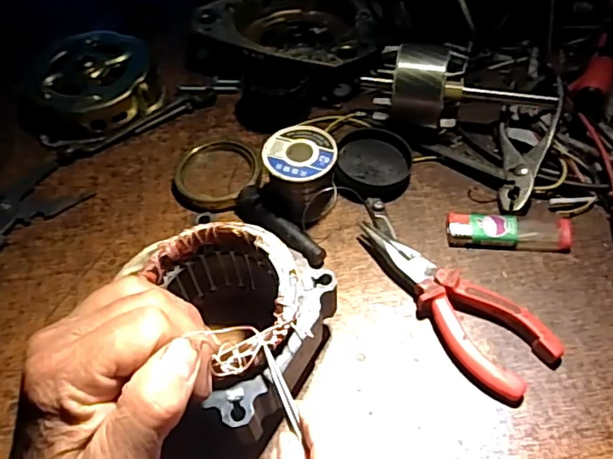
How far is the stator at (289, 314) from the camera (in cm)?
31.7
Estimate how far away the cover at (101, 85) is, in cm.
49.0
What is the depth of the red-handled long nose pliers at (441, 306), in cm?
35.9
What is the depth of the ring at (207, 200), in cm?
43.5
